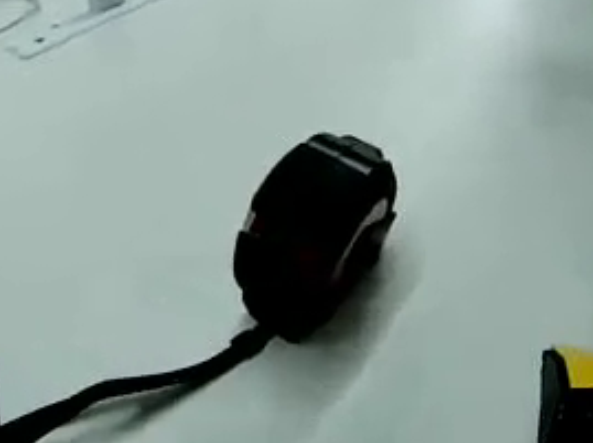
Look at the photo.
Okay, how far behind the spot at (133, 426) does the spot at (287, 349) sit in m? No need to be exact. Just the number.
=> 0.03
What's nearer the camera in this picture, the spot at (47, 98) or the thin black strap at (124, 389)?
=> thin black strap at (124, 389)
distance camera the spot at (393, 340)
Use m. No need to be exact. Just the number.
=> 0.23
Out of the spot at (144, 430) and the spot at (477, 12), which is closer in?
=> spot at (144, 430)
